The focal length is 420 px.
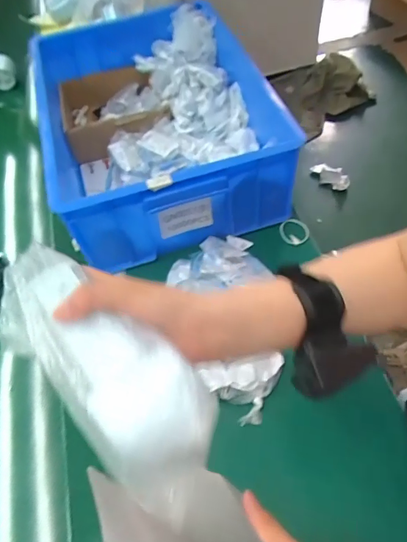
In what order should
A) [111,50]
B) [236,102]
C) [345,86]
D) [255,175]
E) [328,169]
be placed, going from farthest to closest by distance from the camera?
[345,86]
[328,169]
[111,50]
[236,102]
[255,175]

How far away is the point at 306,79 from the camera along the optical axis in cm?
190.0

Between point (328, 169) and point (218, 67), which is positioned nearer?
point (218, 67)

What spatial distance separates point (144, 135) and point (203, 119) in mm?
106

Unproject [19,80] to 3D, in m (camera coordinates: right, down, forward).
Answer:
(-0.414, -0.429, 0.942)

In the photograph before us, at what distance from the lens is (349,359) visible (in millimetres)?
316

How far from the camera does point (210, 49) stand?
73.3 centimetres

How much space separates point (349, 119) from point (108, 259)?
171.7 centimetres

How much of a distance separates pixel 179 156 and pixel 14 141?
75.5 centimetres

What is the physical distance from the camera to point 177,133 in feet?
2.42

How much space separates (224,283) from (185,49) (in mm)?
474

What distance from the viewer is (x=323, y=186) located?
168.8cm

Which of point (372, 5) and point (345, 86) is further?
point (372, 5)

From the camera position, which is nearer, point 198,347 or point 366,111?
point 198,347

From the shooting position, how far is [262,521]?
0.976ft

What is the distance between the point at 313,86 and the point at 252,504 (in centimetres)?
196.5

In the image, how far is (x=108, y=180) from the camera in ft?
2.46

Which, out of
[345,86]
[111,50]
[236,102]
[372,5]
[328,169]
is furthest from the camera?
[372,5]

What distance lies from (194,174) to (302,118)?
161.3cm

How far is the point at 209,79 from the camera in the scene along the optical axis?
2.368ft

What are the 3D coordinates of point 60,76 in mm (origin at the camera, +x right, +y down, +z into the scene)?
(-287, -390, 836)

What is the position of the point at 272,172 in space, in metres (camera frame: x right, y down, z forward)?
(0.097, -0.138, 0.587)

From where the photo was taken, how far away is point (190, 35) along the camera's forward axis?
2.440 ft
